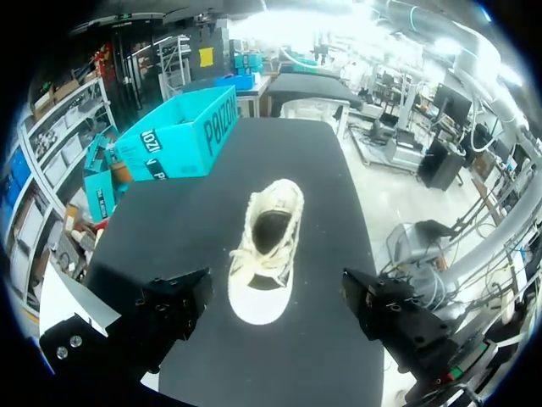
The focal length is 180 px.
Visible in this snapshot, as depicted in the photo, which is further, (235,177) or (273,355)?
(235,177)

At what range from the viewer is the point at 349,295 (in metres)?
0.087

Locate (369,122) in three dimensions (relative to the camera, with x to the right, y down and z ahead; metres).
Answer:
(1.586, -1.471, 2.493)

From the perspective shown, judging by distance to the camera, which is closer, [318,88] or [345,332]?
[345,332]

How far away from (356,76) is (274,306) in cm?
383.9

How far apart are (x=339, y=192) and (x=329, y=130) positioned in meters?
0.352

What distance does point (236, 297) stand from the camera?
0.213 m

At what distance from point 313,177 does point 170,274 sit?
1.281 ft

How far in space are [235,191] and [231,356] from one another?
0.339m

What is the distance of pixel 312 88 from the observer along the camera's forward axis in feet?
3.863

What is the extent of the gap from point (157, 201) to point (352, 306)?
1.534 feet

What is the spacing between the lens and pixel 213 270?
0.944 ft

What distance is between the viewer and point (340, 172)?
1.506ft

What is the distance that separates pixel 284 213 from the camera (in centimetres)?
26.7

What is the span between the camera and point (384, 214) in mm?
1283

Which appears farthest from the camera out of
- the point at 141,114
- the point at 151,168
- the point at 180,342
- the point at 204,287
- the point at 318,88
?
the point at 141,114

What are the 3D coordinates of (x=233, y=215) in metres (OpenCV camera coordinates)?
(-0.089, 0.014, 0.364)

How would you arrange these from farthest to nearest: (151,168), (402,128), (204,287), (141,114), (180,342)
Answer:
(141,114) > (402,128) > (151,168) > (180,342) > (204,287)

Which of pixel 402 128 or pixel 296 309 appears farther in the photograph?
pixel 402 128

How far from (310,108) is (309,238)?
2592 mm

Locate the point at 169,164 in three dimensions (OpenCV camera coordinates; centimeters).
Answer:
(-27.8, -11.8, 39.8)

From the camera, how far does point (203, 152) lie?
0.402 meters

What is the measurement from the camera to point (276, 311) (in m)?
0.214
